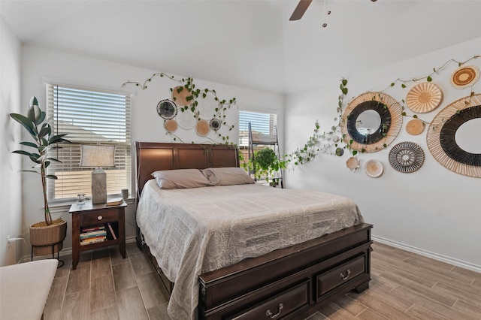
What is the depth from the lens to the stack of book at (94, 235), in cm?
262.7
